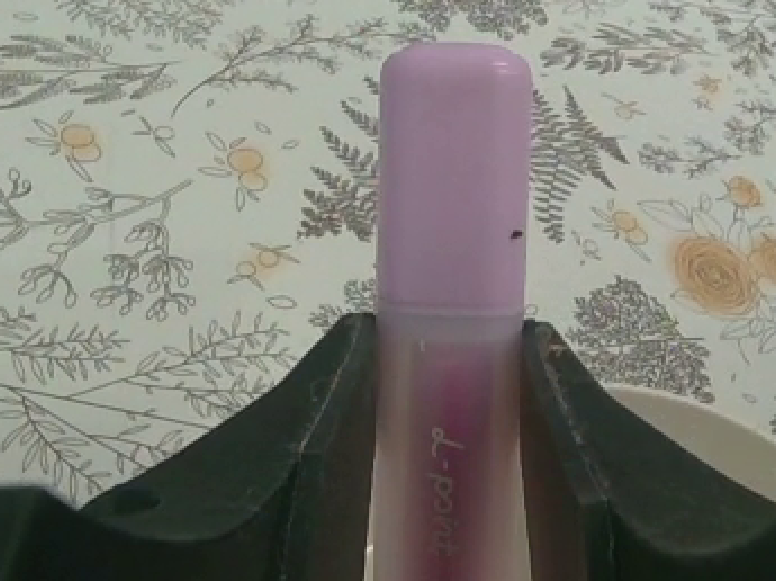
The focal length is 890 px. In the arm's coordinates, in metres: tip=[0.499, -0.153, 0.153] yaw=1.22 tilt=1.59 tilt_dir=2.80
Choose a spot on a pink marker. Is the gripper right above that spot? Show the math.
Pink marker: pixel (455, 100)
Where the gripper would land: (446, 340)
Error right in the image: about -0.010 m
Error up in the image: about 0.024 m
Image right, in the arm's axes = (cos(yaw), sin(yaw)) = (cos(1.22), sin(1.22)) = (0.344, 0.939)
Image up, in the arm's axes = (-sin(yaw), cos(yaw)) = (-0.939, 0.344)
Move = error right * image right + error up * image up = -0.010 * (0.344, 0.939) + 0.024 * (-0.939, 0.344) = (-0.026, -0.001) m
Target = tip + move = (0.499, -0.153) + (-0.026, -0.001) = (0.473, -0.154) m
Length of the move = sqrt((-0.026)^2 + (-0.001)^2) = 0.026 m
Lined up (within 0.02 m)? 0.026 >= 0.02, so no
